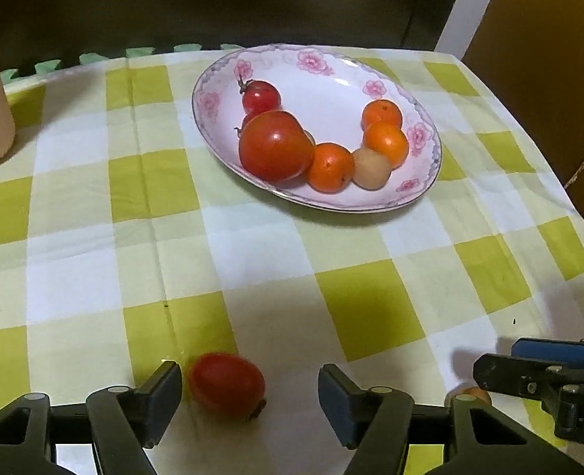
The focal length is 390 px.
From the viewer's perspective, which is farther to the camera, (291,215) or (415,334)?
(291,215)

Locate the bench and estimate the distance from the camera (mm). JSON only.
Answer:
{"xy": [71, 264], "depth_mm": 194}

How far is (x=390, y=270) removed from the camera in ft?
0.795

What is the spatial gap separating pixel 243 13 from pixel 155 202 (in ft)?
0.735

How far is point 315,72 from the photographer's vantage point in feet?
1.048

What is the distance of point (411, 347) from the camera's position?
0.215 metres

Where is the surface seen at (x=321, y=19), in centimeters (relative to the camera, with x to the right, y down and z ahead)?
(3.5, -22.7, 35.7)

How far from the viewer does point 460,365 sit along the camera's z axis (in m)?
0.215

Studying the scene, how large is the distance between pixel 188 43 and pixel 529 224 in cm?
35.8

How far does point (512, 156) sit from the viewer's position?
13.67 inches

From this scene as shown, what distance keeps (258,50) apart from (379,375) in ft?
0.856

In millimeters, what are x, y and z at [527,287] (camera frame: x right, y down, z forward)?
(185, 33, 261)

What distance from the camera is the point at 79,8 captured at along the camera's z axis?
0.267 meters

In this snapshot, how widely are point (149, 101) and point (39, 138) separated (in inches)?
3.63

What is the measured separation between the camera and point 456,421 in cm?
7.9

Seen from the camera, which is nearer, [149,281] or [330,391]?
[330,391]

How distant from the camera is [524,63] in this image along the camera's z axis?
0.714 m

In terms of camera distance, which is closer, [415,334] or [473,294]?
[415,334]

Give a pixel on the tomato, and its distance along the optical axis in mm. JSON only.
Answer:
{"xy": [226, 391], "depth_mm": 158}

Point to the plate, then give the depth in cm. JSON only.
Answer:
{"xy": [305, 72], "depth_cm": 31.8}
